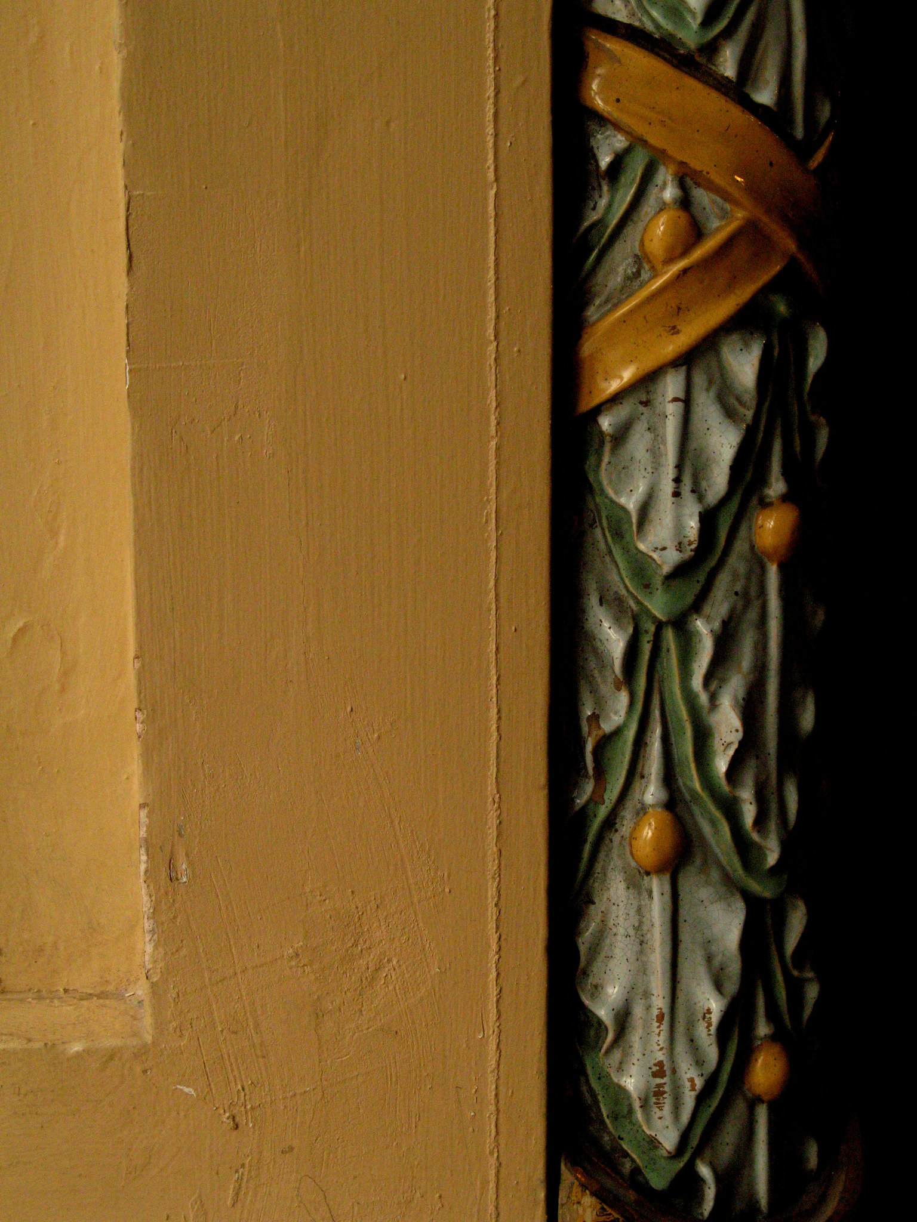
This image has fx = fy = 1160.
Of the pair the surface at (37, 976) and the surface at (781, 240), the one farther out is the surface at (37, 976).
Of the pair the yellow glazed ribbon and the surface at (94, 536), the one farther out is the surface at (94, 536).
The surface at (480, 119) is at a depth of 39 centimeters.
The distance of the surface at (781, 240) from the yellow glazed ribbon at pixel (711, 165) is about 3 centimeters.
